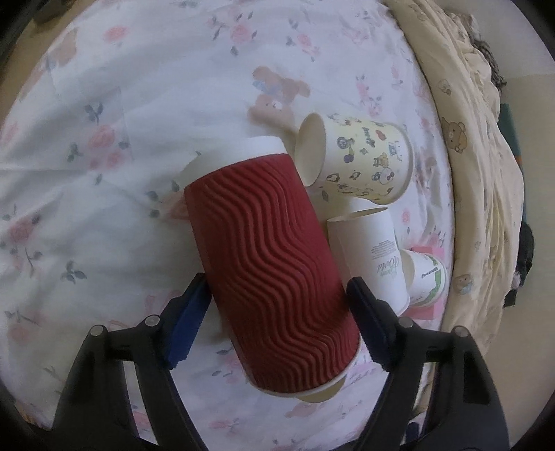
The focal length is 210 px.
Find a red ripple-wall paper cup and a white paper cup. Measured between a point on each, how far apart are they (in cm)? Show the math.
Red ripple-wall paper cup: at (267, 264), depth ~ 8.6 cm
White paper cup: at (374, 253), depth ~ 13.6 cm
Gap across the image ~ 7.1 cm
Depth gap = 13.6 - 8.6 = 5.0 cm
Distance = sqrt(gap across the image**2 + depth gap**2) = sqrt(7.1**2 + 5.0**2) = 8.7 cm
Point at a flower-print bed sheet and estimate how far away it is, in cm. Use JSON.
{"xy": [104, 173], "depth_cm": 9.7}
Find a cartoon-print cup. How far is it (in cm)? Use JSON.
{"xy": [361, 163], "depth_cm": 12.2}
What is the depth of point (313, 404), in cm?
18.7
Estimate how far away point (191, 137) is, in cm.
12.3
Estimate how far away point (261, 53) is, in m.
0.137
